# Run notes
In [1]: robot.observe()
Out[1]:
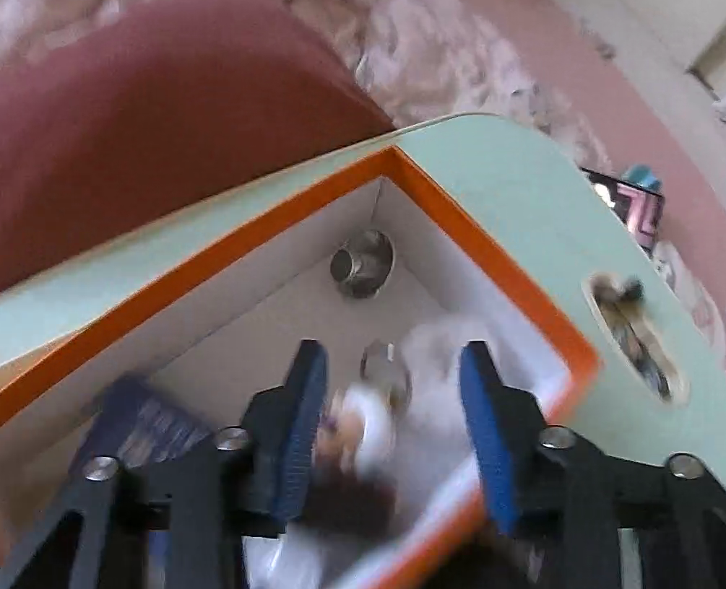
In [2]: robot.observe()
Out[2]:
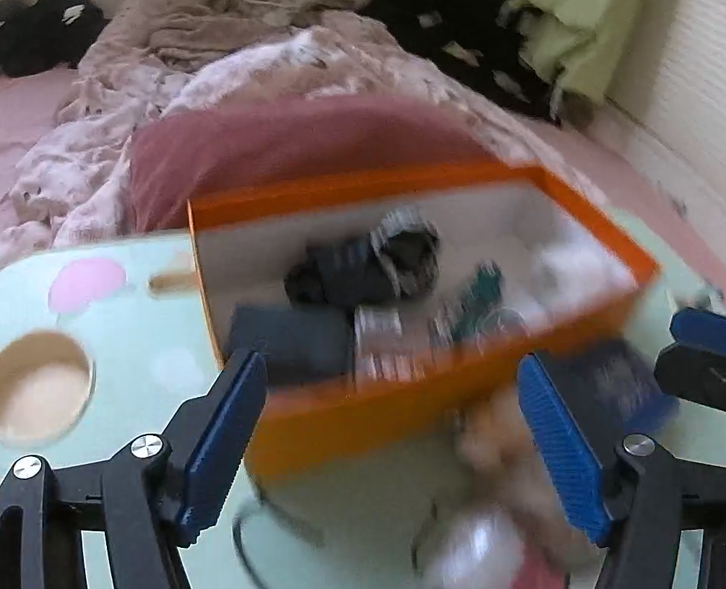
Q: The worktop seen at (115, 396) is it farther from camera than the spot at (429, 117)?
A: No.
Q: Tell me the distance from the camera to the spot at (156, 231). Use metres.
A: 0.308 m.
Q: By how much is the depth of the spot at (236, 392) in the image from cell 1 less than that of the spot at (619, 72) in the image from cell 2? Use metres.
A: 0.738 m.
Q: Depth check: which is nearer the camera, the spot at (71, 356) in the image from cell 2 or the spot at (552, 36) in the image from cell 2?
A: The spot at (71, 356) in the image from cell 2.
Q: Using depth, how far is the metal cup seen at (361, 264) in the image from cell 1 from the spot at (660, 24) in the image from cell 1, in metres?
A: 0.824 m.
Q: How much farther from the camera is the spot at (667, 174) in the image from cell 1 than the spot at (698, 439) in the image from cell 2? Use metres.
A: 0.379 m.
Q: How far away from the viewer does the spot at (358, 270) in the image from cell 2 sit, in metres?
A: 0.234 m.
